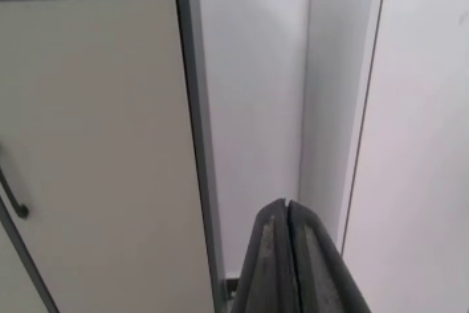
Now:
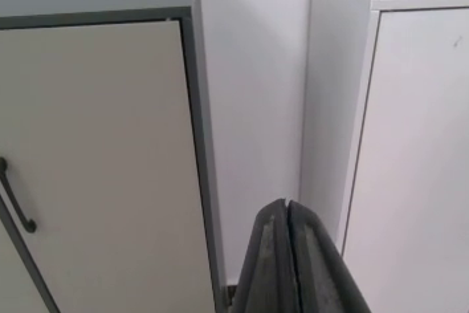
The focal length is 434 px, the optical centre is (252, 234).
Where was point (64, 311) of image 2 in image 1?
[58, 301]
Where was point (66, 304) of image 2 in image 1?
[61, 294]
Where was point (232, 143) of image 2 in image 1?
[231, 132]
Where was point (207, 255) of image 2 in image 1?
[205, 243]
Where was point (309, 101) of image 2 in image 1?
[309, 88]
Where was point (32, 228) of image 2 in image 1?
[24, 214]
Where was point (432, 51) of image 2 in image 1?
[437, 27]
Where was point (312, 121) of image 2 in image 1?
[312, 108]
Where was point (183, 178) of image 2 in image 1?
[180, 161]
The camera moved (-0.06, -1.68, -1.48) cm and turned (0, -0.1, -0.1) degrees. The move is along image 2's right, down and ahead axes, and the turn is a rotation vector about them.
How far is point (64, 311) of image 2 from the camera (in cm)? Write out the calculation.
In image 1: (58, 301)
Lens distortion: small
Corrected for the turn = (58, 301) rotated by (0, 0.1, 0.1) degrees = (59, 301)
Shift in y = 301 - 311 = -10 px
Pixels from centre = 301 - 234 = 67 px
Depth = (focal length × move down - pixels from centre × move ahead) / shift = (434 × (-1.68) - 67 × (-1.48)) / (-10) = (-729.12 - (-99.16)) / (-10) = -629.96 / (-10) = 63.0 cm
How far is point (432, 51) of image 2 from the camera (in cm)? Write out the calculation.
In image 1: (437, 27)
Lens distortion: small
Corrected for the turn = (437, 27) rotated by (0, 0.1, 0.1) degrees = (438, 27)
Shift in y = 27 - 51 = -24 px
Pixels from centre = 27 - 234 = -207 px
Depth = (focal length × move down - pixels from centre × move ahead) / shift = (434 × (-1.68) - (-207) × (-1.48)) / (-24) = (-729.12 - 306.36) / (-24) = -1035.48 / (-24) = 43.1 cm
